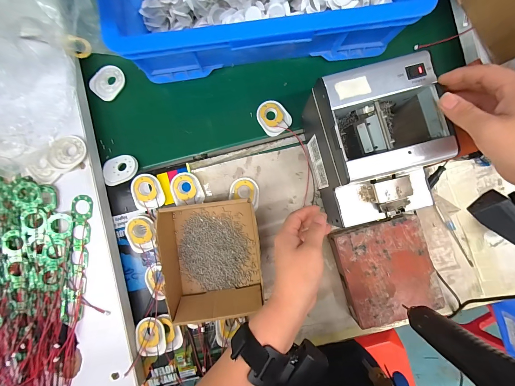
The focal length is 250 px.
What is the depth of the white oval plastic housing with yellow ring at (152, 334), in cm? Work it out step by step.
Endpoints: (150, 317), (150, 356)
Physical size ≈ 6.2 cm
Size in pixels = 356 − 317 = 39 px
Distance = focal length × physical size ÷ size in pixels = 250 × 6.2 ÷ 39 = 39.7 cm
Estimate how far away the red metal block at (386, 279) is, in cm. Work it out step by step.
Endpoints: (372, 222), (401, 320)
Physical size ≈ 15.9 cm
Size in pixels = √((401 − 372)² + (320 − 222)²) = 102 px
Distance = focal length × physical size ÷ size in pixels = 250 × 15.9 ÷ 102 = 39.0 cm
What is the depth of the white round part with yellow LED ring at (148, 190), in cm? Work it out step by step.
Endpoints: (147, 173), (147, 210)
Physical size ≈ 6.0 cm
Size in pixels = 210 − 173 = 37 px
Distance = focal length × physical size ÷ size in pixels = 250 × 6.0 ÷ 37 = 40.5 cm
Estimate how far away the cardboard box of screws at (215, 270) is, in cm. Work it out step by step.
Endpoints: (203, 203), (218, 320)
Physical size ≈ 18.1 cm
Size in pixels = √((218 − 203)² + (320 − 203)²) = 118 px
Distance = focal length × physical size ÷ size in pixels = 250 × 18.1 ÷ 118 = 38.3 cm
